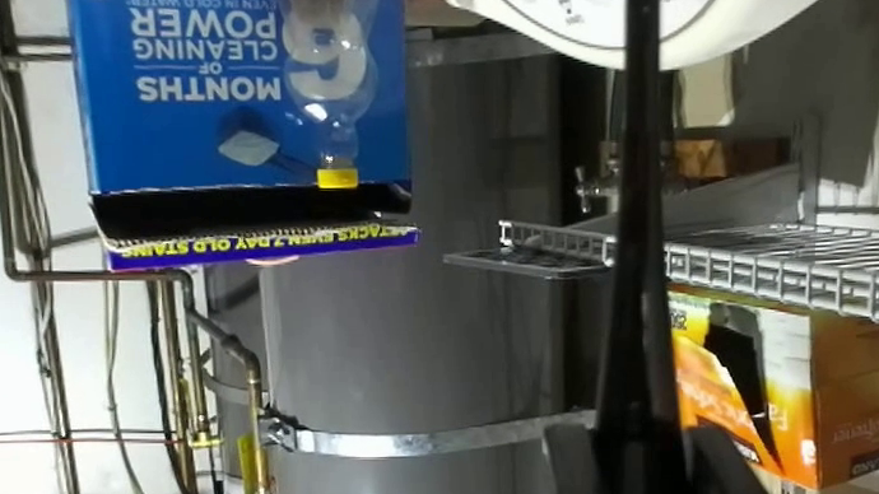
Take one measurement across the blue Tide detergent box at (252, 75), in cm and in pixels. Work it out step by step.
True span: about 29.2 cm
Edge pixels: (78, 86), (403, 67)
Span in pixels = sqrt((403 - 78)^2 + (86 - 67)^2) = 326 px
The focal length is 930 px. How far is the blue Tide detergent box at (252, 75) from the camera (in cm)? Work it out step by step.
Depth = focal length * true span / span in pixels = 930 * 29.2 / 326 = 83.3 cm
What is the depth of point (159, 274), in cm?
229.4
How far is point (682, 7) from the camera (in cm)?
62.7
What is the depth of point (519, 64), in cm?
139.8
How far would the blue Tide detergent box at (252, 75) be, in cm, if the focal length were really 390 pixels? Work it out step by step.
Depth = focal length * true span / span in pixels = 390 * 29.2 / 326 = 34.9 cm
